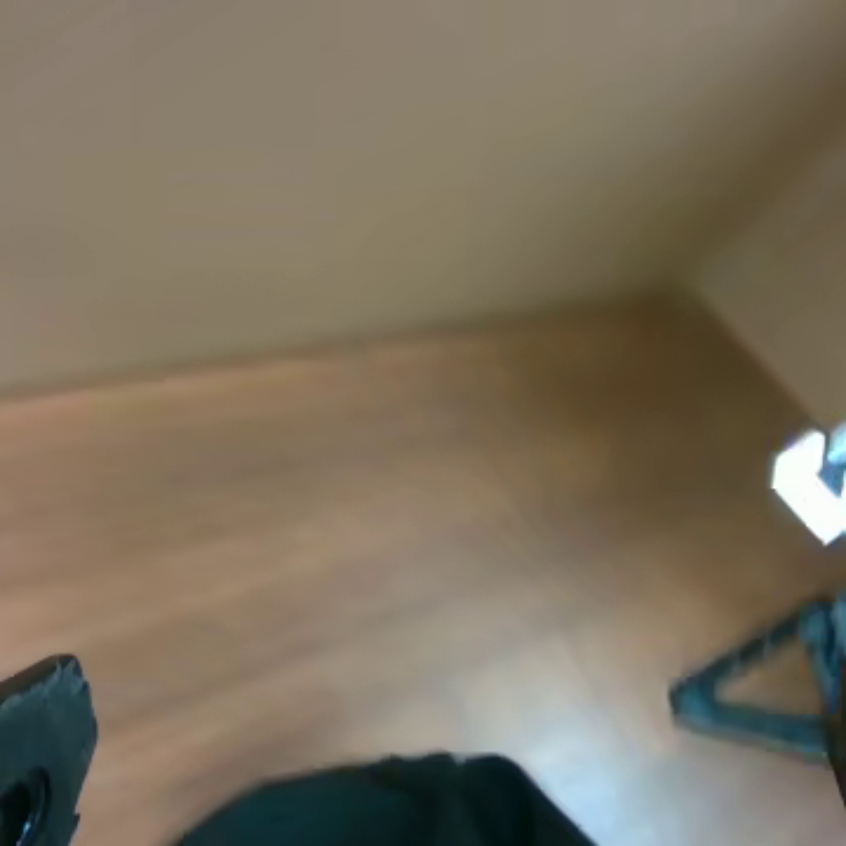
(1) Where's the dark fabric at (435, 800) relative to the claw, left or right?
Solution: left
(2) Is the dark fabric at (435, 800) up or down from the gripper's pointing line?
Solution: down
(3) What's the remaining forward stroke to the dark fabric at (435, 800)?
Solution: 20.1 cm
